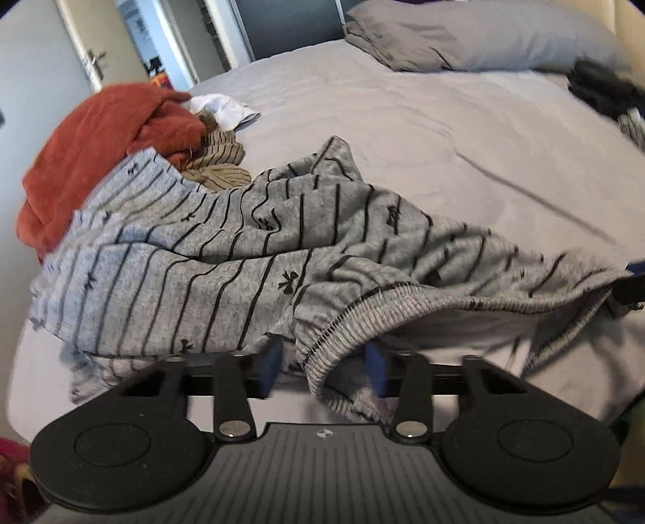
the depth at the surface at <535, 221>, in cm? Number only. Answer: 25.6
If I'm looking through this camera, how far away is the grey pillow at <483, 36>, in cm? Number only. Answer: 53.5
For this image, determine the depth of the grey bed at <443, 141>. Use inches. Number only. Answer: 14.9
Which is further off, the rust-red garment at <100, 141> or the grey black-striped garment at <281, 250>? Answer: rust-red garment
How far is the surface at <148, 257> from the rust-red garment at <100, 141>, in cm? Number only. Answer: 30.6
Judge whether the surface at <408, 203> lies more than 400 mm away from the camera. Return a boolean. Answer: False
